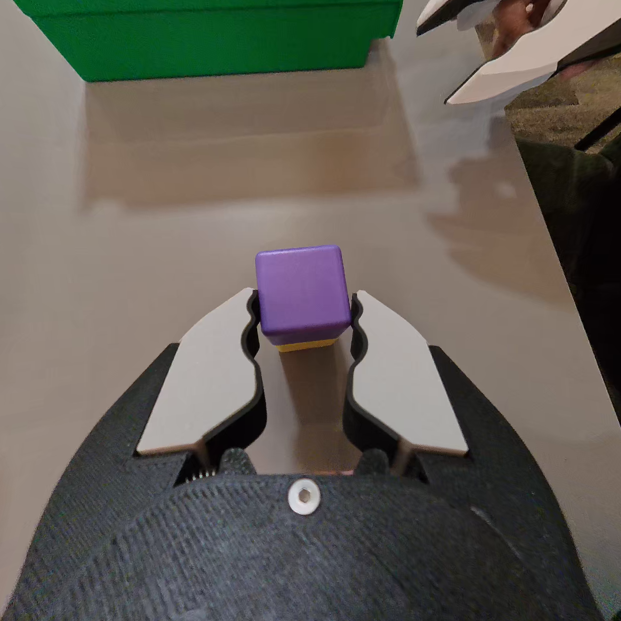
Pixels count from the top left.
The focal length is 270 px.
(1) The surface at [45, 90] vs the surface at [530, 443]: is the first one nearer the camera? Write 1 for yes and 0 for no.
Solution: 0
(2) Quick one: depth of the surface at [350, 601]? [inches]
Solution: 1.5 inches
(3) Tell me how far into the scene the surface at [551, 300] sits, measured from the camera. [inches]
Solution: 8.5 inches
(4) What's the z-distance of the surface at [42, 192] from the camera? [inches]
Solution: 8.8 inches
